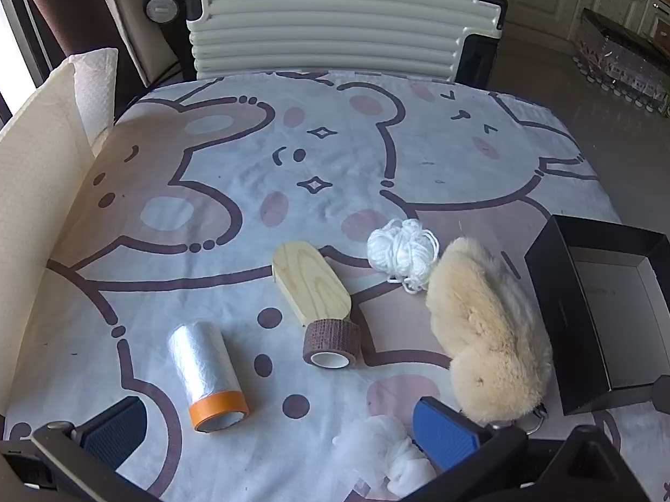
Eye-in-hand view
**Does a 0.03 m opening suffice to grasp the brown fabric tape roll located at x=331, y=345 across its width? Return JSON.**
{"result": false}

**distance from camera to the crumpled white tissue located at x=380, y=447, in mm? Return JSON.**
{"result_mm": 262}

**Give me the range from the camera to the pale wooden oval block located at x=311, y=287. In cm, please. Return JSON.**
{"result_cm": 34}

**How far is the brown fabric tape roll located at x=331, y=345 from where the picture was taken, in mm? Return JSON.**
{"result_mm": 292}

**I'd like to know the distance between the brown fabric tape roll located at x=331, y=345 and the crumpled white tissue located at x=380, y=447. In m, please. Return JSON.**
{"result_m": 0.08}

